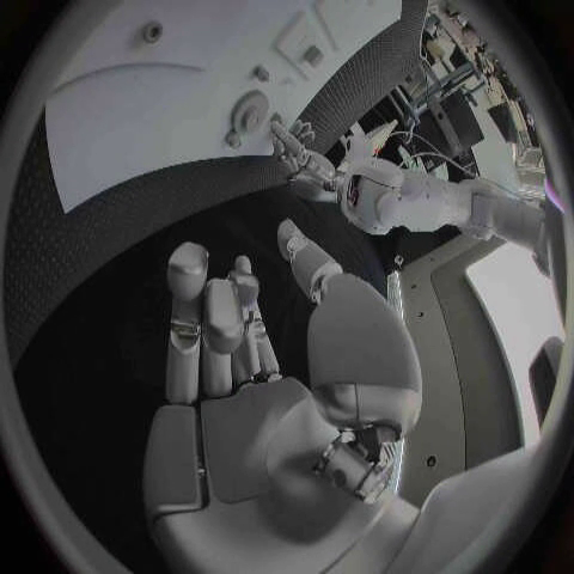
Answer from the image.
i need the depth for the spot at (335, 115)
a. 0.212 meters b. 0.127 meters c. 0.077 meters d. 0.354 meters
d. 0.354 meters
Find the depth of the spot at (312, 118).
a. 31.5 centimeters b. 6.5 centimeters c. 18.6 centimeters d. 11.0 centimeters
a. 31.5 centimeters
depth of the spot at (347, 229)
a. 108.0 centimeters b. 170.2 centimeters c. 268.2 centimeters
b. 170.2 centimeters
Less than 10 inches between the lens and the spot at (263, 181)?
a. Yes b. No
b. No
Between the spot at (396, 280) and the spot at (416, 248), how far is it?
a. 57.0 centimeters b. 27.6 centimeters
a. 57.0 centimeters
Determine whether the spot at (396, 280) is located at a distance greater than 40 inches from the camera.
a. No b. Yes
b. Yes
